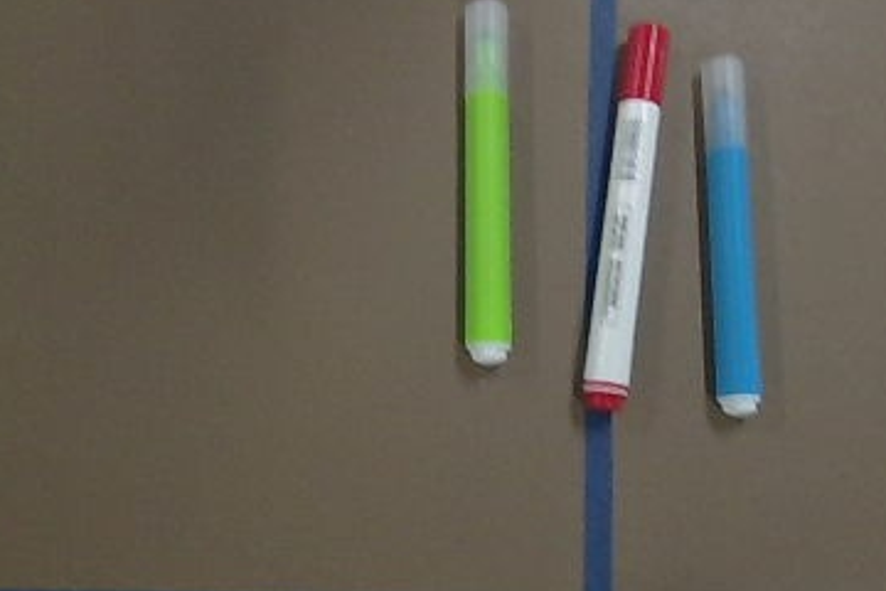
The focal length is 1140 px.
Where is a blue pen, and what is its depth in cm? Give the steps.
Location: (734, 289)
Edge pixels: (720, 58), (741, 417)
Size in the image = √((741 − 720)² + (417 − 58)²) = 360 px
True size ≈ 13.6 cm
Depth = focal length × true size / size in the image = 1140 × 13.6 / 360 = 43.1 cm
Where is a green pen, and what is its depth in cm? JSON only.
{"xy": [488, 153], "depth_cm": 40.4}
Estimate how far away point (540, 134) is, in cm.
41.8
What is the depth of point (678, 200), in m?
0.42
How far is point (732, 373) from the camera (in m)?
0.40
